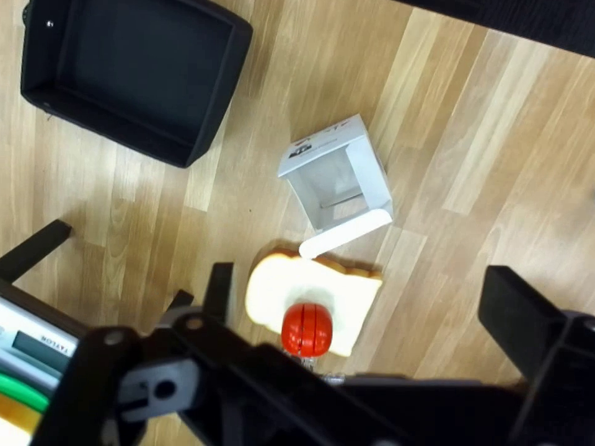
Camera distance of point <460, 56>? Estimated at 406 mm.
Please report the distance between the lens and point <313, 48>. Looks like 414 mm.
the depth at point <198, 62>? Around 417 mm.
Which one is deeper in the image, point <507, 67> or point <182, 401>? Farther: point <507, 67>
